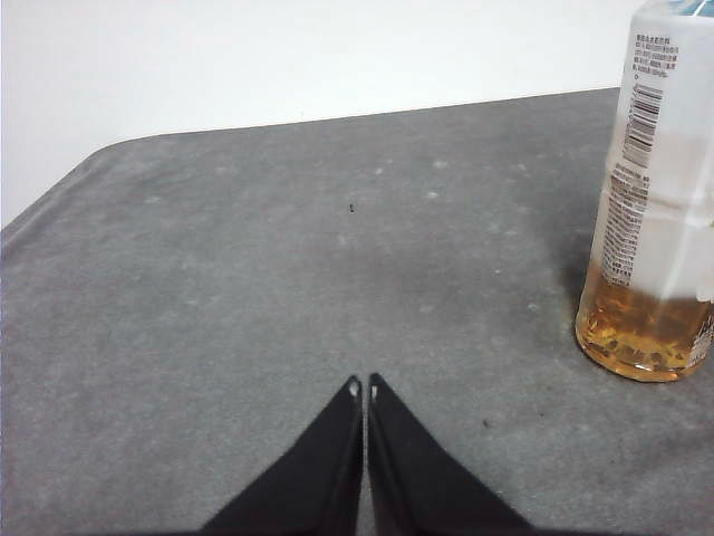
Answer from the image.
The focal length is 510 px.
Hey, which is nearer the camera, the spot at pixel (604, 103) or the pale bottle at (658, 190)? the pale bottle at (658, 190)
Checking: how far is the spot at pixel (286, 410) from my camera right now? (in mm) 271 mm
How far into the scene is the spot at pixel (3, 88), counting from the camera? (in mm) 651 mm
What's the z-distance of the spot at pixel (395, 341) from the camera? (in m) 0.307 m
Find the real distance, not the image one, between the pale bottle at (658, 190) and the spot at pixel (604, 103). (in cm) 47.5 cm
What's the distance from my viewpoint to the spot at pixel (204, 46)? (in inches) 24.8 in
